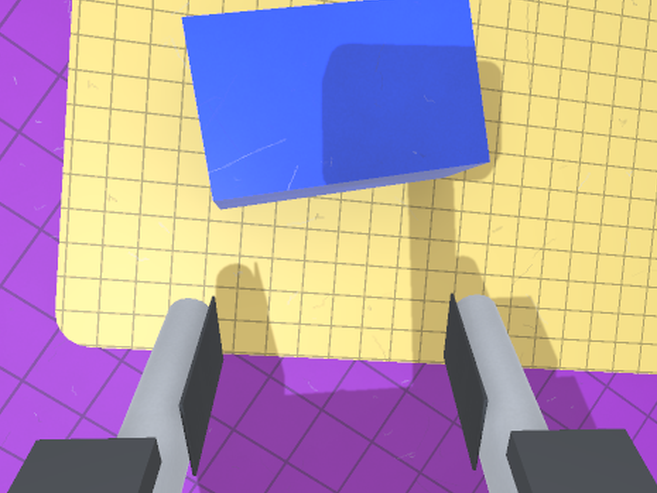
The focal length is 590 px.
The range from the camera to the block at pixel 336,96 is 0.178 metres.
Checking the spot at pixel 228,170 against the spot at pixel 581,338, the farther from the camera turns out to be the spot at pixel 581,338.
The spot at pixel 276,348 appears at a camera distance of 0.221 metres.
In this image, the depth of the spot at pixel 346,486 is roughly 0.225 metres.
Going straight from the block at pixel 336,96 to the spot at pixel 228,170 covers 0.039 metres.
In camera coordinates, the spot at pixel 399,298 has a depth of 0.227 metres.
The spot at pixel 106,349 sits 0.214 metres from the camera.
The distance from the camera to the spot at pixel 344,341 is 0.224 metres.
